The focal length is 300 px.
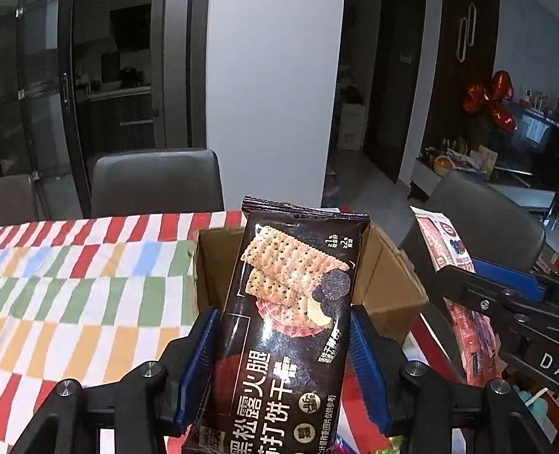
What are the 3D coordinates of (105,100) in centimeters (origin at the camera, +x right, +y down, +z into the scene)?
(-197.0, -144.4, 275.1)

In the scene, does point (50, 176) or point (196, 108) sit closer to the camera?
point (196, 108)

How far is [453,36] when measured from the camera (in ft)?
5.702

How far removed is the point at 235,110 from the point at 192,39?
1.291ft

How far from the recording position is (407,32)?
89.72 inches

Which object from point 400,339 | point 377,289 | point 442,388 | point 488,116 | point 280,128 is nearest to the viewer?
point 442,388

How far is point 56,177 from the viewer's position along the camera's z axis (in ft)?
4.670

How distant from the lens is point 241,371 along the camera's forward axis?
0.098 meters

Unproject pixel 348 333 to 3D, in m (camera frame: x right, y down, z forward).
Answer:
(0.026, 0.040, 0.106)

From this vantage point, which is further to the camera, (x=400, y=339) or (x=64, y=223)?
(x=64, y=223)

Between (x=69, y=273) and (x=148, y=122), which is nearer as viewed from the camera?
(x=69, y=273)

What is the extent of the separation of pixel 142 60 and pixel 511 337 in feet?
12.424

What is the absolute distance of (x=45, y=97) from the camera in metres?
1.130

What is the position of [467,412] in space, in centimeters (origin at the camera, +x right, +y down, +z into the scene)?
(5.1, 4.9, 5.7)

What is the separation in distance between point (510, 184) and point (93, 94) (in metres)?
4.568

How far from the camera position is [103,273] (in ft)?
1.587

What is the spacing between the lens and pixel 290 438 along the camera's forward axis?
3.37 inches

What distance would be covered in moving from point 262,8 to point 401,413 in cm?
139.1

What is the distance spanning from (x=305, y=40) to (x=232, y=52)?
12.82 inches

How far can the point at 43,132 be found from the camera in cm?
123.2

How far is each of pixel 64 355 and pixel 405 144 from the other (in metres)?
2.878

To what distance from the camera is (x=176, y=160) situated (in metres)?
0.749

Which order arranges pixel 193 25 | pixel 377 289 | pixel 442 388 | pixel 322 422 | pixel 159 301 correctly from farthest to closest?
pixel 193 25 > pixel 159 301 > pixel 377 289 > pixel 322 422 > pixel 442 388
